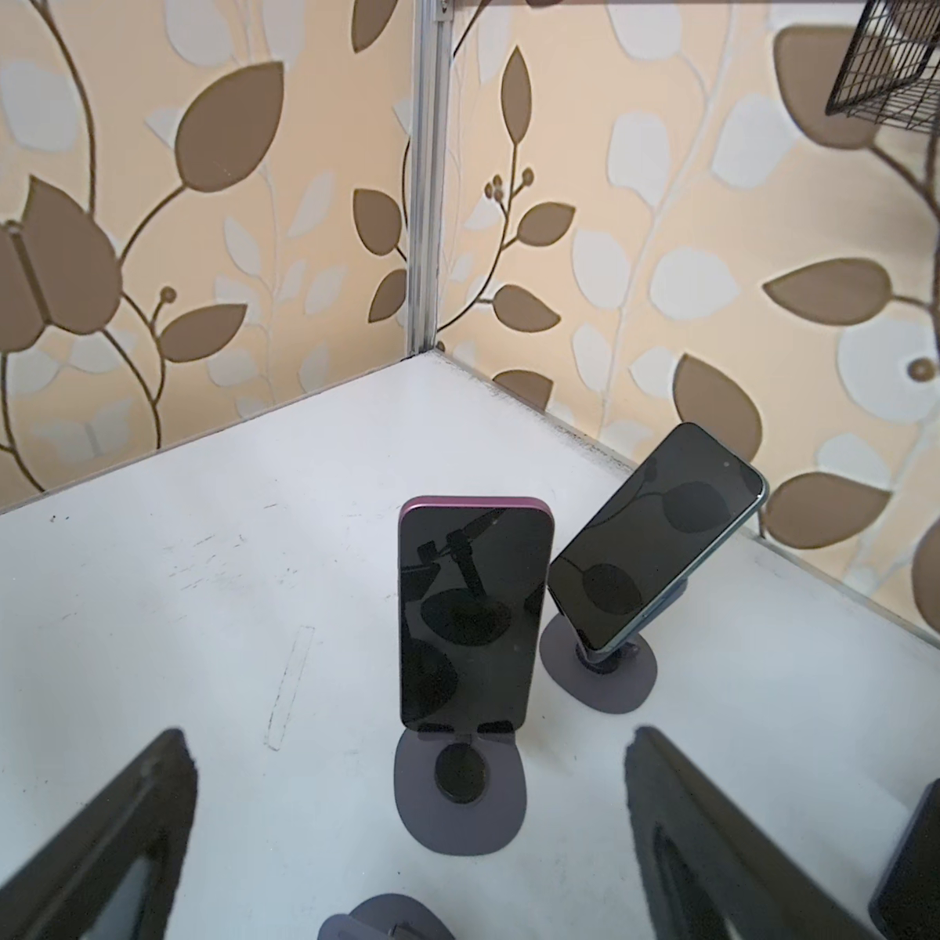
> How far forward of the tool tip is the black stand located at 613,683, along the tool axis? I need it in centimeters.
That'd be 21.2 centimeters.
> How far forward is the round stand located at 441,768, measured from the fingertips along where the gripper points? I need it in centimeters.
15.4 centimeters forward.
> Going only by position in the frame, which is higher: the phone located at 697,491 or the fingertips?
The phone located at 697,491 is higher in the frame.
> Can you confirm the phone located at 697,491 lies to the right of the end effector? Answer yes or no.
yes
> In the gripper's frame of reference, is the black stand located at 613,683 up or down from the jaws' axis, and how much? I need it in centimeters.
The up/down offset of the black stand located at 613,683 from the tool axis, in the tool frame, is 22.7 centimeters down.
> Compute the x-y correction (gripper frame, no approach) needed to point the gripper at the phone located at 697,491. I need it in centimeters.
The sideways and vertical offset from the gripper's axis to the phone located at 697,491 is 18.0 centimeters right and 7.8 centimeters down.
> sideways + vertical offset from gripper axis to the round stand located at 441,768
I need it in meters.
The gripper should go 0.022 meters right and 0.231 meters down.
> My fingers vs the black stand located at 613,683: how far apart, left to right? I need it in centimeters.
Looks like 15.2 centimeters right.
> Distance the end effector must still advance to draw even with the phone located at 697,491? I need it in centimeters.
The phone located at 697,491: 21.9 centimeters.
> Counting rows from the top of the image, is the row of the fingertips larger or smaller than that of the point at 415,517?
The row number is larger for the fingertips.
